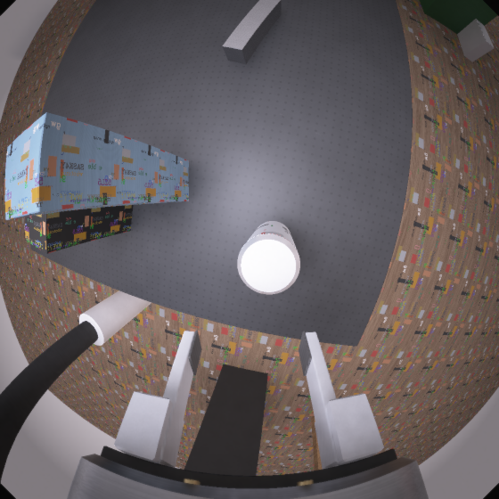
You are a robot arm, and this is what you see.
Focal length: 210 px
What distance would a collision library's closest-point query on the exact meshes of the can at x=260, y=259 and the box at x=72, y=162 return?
110 mm
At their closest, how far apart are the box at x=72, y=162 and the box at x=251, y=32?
184 mm
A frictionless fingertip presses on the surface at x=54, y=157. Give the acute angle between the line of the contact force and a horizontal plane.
0 degrees
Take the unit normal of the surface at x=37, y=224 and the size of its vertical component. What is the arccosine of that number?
0 degrees
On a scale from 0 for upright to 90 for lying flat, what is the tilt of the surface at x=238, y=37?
90 degrees
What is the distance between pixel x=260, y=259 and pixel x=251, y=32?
327 mm
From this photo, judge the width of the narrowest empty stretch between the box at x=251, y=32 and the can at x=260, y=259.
257 mm
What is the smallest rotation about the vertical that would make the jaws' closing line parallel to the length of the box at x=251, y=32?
65 degrees
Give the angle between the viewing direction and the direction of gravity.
15 degrees
